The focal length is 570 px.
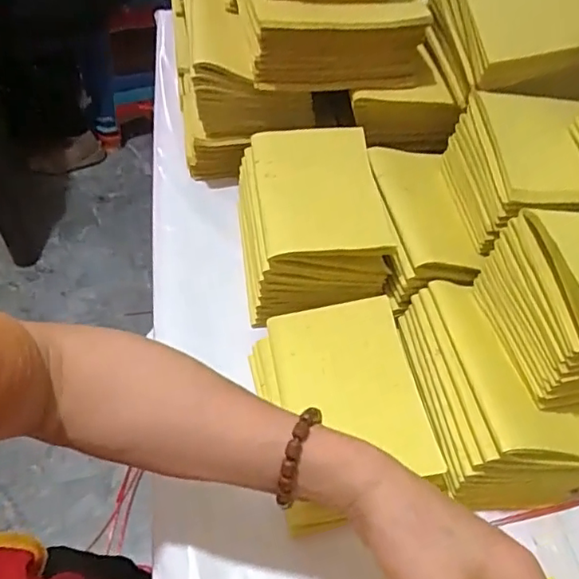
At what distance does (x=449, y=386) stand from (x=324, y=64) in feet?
1.045

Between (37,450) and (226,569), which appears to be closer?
(226,569)

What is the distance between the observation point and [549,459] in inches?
15.82

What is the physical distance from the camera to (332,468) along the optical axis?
280mm

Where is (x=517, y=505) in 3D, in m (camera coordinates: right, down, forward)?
(0.185, 0.175, 0.458)

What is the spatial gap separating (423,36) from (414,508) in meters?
0.446

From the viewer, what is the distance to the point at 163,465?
30.4cm

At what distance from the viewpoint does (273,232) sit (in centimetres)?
53.7

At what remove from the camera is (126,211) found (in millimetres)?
1859

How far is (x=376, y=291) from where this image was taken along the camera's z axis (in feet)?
1.725

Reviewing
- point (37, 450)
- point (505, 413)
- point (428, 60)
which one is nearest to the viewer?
point (505, 413)

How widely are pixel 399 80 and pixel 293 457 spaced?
42.7cm

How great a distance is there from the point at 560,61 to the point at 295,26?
0.234 m

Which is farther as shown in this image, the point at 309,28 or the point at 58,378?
the point at 309,28

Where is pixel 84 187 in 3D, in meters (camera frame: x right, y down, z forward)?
(-0.744, -0.369, 2.049)

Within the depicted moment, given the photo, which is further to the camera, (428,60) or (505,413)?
(428,60)

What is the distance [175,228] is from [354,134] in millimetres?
231

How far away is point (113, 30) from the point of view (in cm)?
175.3

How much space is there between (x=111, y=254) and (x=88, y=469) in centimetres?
74.3

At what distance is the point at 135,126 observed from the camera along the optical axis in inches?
82.30

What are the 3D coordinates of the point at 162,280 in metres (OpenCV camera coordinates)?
(-0.146, -0.011, 0.651)

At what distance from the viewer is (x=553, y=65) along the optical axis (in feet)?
1.633

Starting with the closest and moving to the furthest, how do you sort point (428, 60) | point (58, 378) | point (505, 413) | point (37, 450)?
point (58, 378), point (505, 413), point (428, 60), point (37, 450)
